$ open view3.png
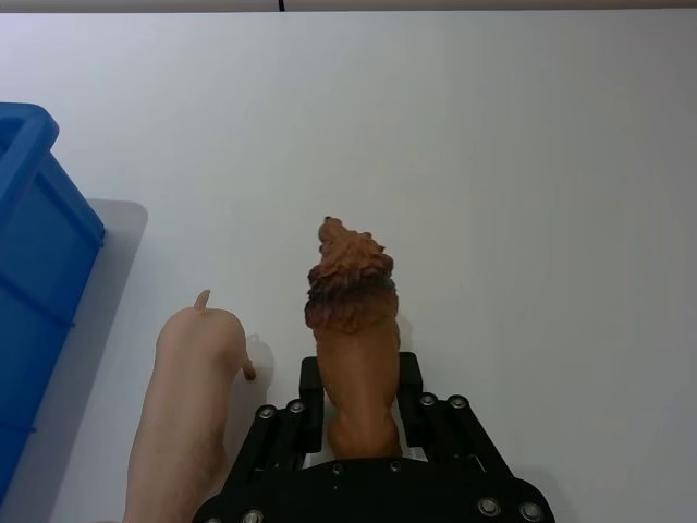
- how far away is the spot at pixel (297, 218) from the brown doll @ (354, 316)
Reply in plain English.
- Approximately 0.106m.
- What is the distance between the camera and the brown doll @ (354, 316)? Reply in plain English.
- Approximately 0.144m.
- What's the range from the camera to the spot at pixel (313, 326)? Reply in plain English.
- The depth is 0.148m.
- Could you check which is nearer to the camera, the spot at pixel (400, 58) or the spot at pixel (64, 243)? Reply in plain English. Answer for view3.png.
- The spot at pixel (64, 243), by the look of it.
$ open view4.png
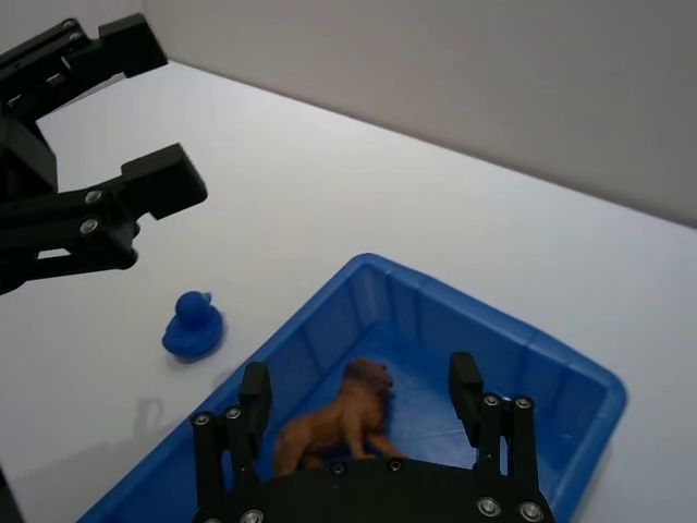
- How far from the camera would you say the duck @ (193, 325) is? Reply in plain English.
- I'd estimate 0.343m.
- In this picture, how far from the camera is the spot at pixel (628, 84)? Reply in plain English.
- Around 0.338m.
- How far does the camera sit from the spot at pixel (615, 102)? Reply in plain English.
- Estimated at 0.352m.
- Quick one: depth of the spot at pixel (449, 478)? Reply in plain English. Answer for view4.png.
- Close to 0.111m.
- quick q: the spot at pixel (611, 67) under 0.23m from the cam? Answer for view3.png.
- no
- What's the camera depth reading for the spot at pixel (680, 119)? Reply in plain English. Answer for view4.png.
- Roughly 0.328m.
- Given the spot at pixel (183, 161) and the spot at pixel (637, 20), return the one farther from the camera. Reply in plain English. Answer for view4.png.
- the spot at pixel (637, 20)
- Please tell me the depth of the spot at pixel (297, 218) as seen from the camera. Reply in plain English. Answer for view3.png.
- It's 0.237m away.
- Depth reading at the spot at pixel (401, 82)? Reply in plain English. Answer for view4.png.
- Estimated at 0.497m.
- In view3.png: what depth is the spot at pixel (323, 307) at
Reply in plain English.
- It's about 0.146m away.
